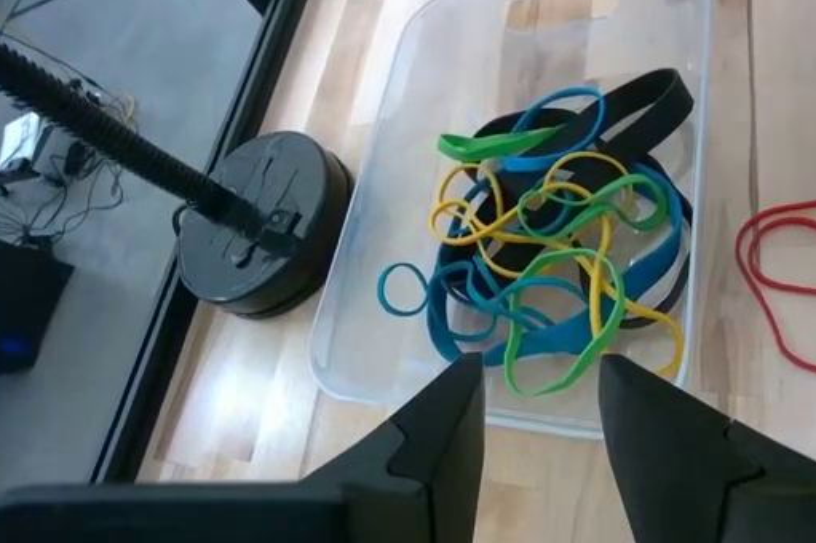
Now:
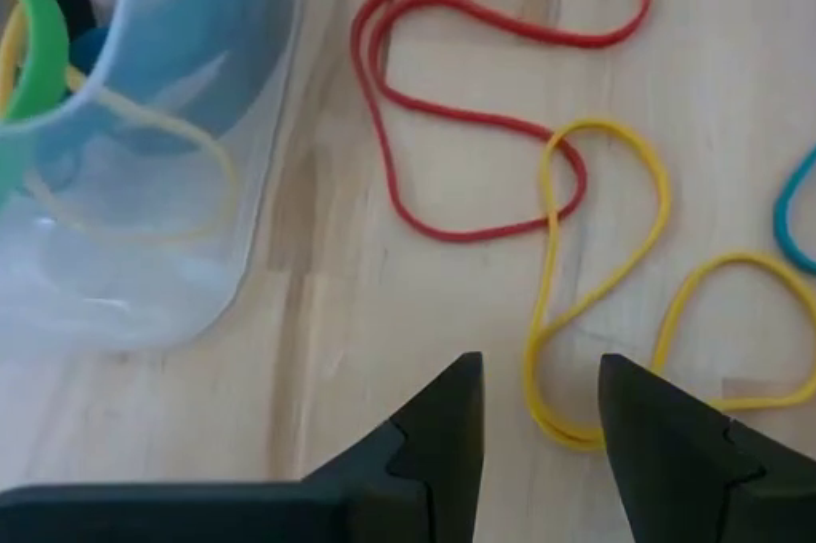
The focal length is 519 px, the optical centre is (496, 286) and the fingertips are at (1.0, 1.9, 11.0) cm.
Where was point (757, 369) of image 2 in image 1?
out of view
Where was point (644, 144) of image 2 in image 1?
out of view
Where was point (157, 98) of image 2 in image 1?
[642, 297]
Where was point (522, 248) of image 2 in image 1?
out of view
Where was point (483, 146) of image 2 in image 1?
out of view
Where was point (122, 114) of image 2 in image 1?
[634, 310]
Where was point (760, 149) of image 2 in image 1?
out of view
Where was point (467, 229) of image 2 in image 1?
out of view
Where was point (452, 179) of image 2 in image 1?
out of view
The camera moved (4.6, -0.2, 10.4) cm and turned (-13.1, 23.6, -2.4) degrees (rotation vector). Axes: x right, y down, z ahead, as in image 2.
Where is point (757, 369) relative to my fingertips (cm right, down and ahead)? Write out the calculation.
Same point in image 1: out of view, so can't triangulate
Depth ≈ 11.9 cm
Right of the camera = (x − centre x) × depth ÷ focal length = (757 − 496) × 11.9 ÷ 519 = 6.0 cm
Down from the camera = (y − centre y) × depth ÷ focal length = (369 − 286) × 11.9 ÷ 519 = 1.9 cm
From the fingertips = (right, down, depth) − fingertips = (6.0, 1.9, 11.9) − (1.0, 1.9, 11.0) = (5.0, 0.0, 0.9) cm
Is that point where the fingertips would close? no
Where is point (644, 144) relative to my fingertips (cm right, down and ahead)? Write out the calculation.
Same point in image 1: out of view, so can't triangulate
Depth ≈ 12.7 cm
Right of the camera = (x − centre x) × depth ÷ focal length = (644 − 496) × 12.7 ÷ 519 = 3.6 cm
Down from the camera = (y − centre y) × depth ÷ focal length = (144 − 286) × 12.7 ÷ 519 = -3.5 cm
From the fingertips = (right, down, depth) − fingertips = (3.6, -3.5, 12.7) − (1.0, 1.9, 11.0) = (2.6, -5.4, 1.7) cm
Is that point where the fingertips would close? no
